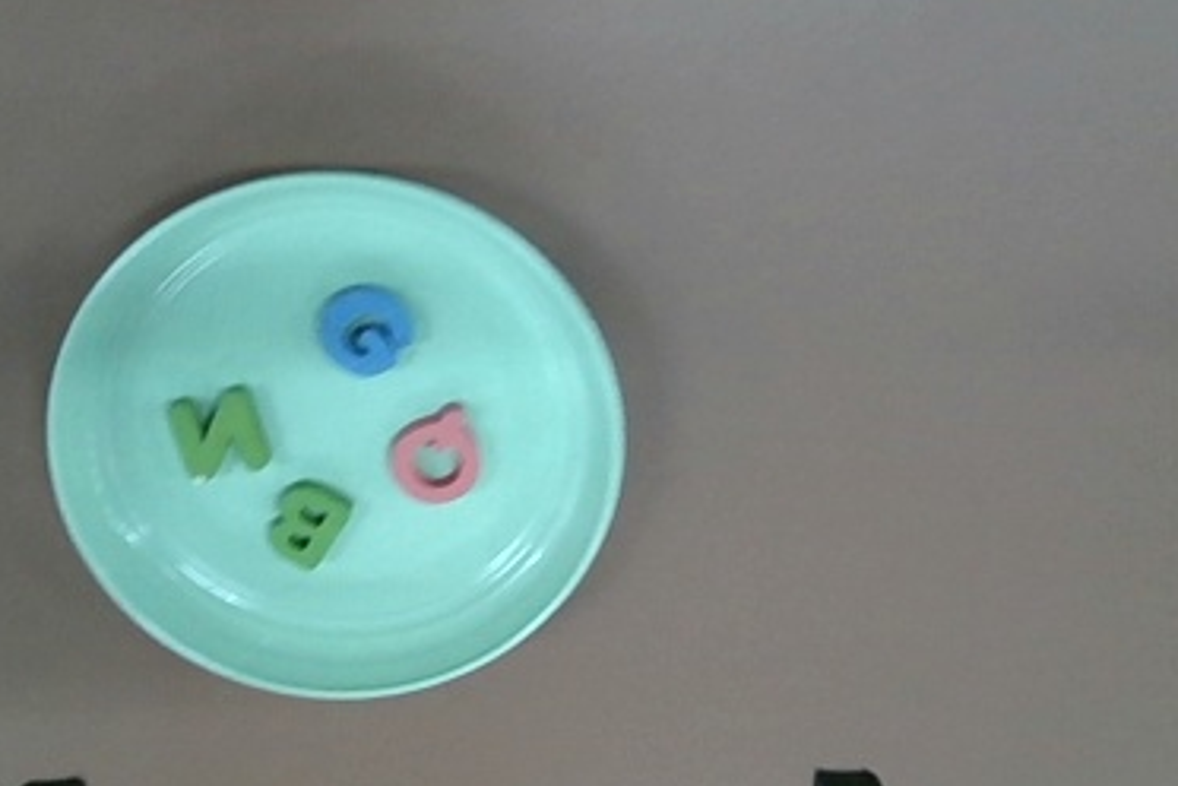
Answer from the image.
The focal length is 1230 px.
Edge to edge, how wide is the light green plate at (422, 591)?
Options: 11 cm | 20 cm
20 cm
